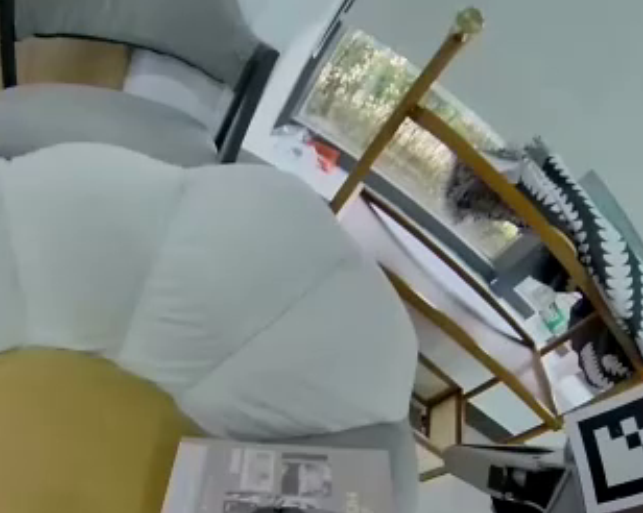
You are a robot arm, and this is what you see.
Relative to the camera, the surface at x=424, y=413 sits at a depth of 91.4 centimetres.
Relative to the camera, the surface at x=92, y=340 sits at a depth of 37.7 centimetres.
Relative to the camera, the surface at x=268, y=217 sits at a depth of 41.6 centimetres.
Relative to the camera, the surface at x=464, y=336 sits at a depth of 51.4 centimetres.
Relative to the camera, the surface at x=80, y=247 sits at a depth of 34.6 centimetres.
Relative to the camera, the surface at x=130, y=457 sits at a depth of 29.2 centimetres.
